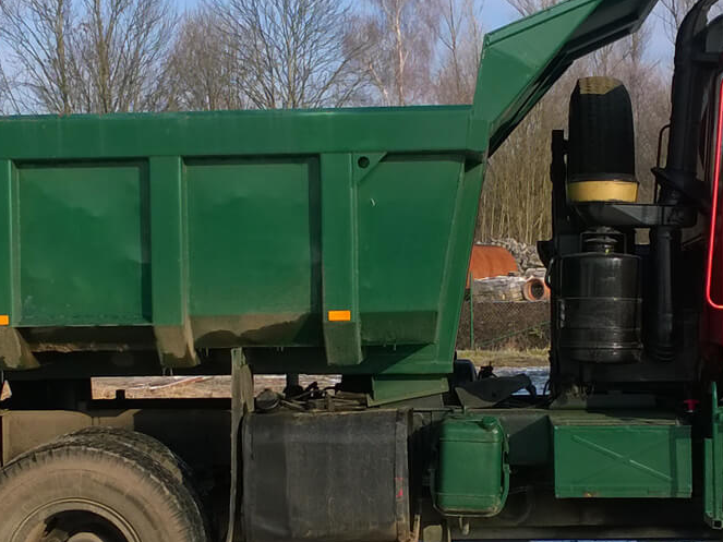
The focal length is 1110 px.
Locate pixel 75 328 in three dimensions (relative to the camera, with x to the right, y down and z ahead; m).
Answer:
(-1.36, 0.28, 5.25)

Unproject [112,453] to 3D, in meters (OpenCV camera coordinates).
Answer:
(-1.16, 0.85, 5.14)

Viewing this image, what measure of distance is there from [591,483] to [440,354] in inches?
37.3

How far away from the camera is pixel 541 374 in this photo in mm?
7169

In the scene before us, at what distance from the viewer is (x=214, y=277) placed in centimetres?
523

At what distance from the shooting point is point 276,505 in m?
5.21

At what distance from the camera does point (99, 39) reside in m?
30.9

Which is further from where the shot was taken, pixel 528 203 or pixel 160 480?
pixel 528 203

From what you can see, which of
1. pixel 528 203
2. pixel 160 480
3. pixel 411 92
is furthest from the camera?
pixel 411 92

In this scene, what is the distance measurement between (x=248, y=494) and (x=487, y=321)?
684 inches

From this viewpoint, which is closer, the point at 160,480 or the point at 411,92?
the point at 160,480

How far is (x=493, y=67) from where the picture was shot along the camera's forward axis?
17.5 ft

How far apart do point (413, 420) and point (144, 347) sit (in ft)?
4.48

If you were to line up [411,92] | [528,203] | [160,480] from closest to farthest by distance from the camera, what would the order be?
1. [160,480]
2. [528,203]
3. [411,92]

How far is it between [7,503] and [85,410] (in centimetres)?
81

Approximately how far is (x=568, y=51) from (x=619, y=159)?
710mm

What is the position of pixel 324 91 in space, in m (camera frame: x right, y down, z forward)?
(-1.18, -5.59, 34.75)

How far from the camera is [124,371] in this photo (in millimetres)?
5627

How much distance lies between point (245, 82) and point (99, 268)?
96.5 ft

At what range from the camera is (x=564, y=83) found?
1079 inches

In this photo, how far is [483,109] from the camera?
5.24 meters

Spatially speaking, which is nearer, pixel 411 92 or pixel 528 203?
pixel 528 203

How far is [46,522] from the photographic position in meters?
5.21
